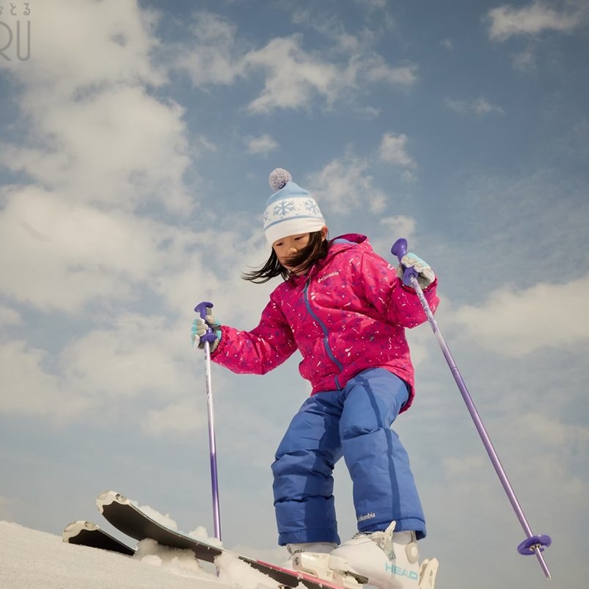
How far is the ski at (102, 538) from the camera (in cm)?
242.6
